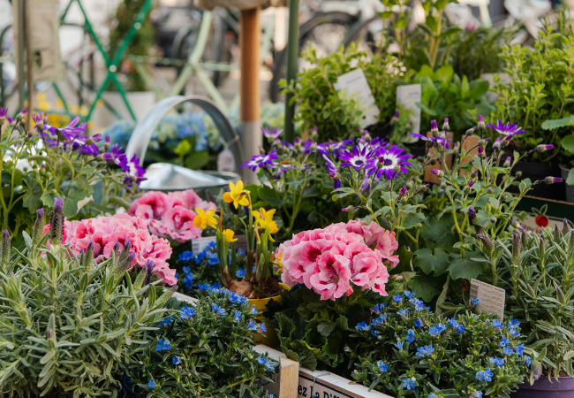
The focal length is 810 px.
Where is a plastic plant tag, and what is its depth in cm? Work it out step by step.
Position in the image: (361, 93)
Endpoints: (347, 72), (375, 123)
Size in pixels = √((375 − 347)² + (123 − 72)²) = 58 px
Actual size ≈ 10.3 cm
Distance from the camera = focal length × actual size / size in pixels = 810 × 10.3 / 58 = 143.8 cm
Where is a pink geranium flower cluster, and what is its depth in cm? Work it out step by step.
Position in the image: (122, 235)
Endpoints: (48, 225), (169, 255)
Size in pixels = √((169 − 48)² + (255 − 225)²) = 125 px
Actual size ≈ 16.4 cm
Distance from the camera = focal length × actual size / size in pixels = 810 × 16.4 / 125 = 106.3 cm
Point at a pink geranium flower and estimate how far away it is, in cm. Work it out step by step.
Position in the image: (339, 258)
Endpoints: (282, 264), (397, 256)
Size in pixels = √((397 − 282)² + (264 − 256)²) = 115 px
Actual size ≈ 14.6 cm
Distance from the camera = focal length × actual size / size in pixels = 810 × 14.6 / 115 = 102.8 cm
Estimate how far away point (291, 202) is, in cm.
127.6
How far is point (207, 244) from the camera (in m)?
1.296
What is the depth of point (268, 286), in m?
1.149
